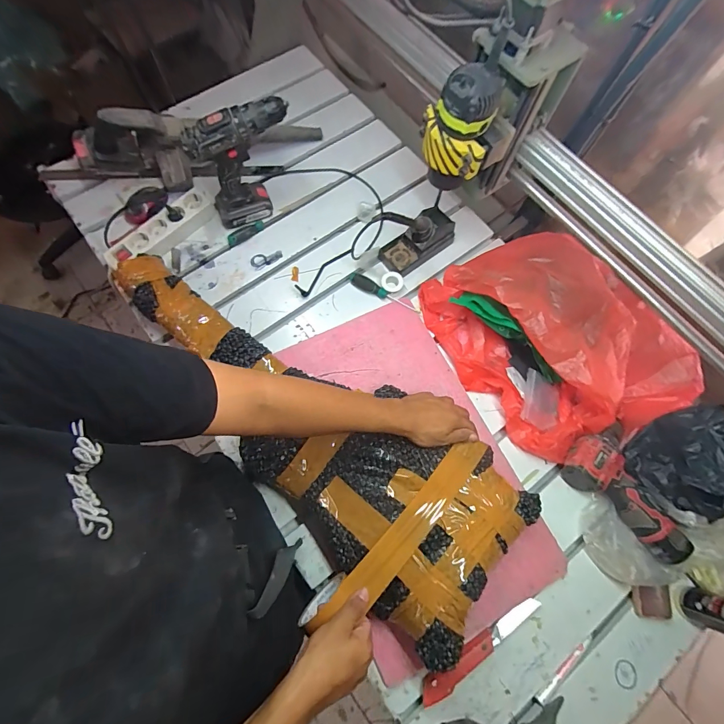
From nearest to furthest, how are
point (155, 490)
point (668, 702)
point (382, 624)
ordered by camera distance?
point (155, 490) → point (382, 624) → point (668, 702)

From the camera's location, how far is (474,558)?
0.494 meters

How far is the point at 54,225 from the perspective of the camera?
4.584ft

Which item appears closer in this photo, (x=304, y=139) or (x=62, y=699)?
(x=62, y=699)

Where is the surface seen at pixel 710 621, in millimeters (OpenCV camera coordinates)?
(495, 369, 519)

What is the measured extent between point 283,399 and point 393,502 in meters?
0.244

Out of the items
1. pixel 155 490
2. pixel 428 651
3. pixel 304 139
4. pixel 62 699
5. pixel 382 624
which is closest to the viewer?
pixel 62 699

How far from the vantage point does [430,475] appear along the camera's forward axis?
55.1 cm

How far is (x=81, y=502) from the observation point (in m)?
0.231

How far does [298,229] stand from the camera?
771 mm

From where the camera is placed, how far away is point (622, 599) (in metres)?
0.578

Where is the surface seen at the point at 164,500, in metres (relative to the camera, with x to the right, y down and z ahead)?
(-0.174, 0.122, 0.321)

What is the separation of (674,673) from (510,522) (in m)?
1.350

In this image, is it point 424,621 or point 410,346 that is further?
point 410,346

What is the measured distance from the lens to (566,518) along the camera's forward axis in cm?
61.9

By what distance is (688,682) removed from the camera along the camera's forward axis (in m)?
1.198

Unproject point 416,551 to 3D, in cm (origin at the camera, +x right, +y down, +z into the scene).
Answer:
(7.5, 26.2, 50.5)

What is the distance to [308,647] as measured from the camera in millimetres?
412

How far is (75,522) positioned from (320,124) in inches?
35.52

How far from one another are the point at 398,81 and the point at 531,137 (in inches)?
21.22

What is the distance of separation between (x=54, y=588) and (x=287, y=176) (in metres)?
0.815

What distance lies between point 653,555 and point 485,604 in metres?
0.269

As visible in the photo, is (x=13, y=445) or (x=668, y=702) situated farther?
(x=668, y=702)
